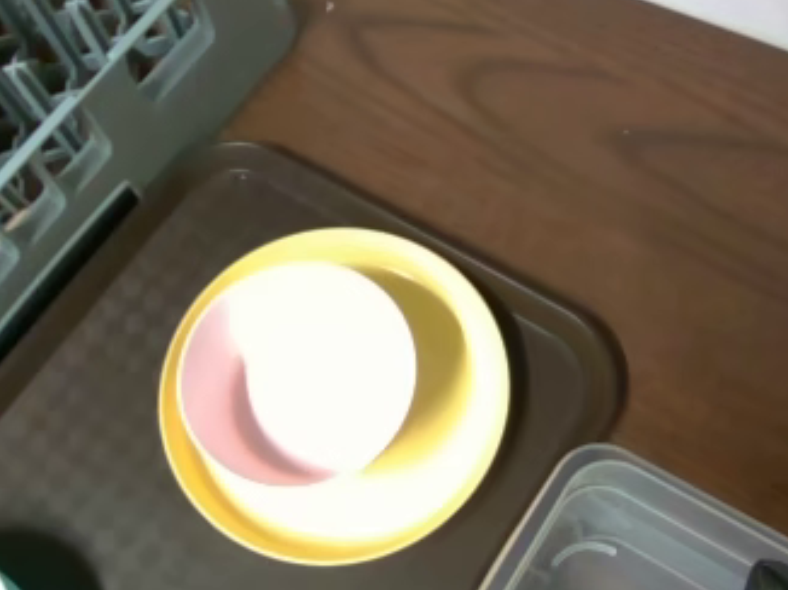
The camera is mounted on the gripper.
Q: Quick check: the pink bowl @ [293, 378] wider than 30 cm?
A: no
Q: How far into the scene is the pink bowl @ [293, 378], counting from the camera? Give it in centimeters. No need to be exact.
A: around 43 cm
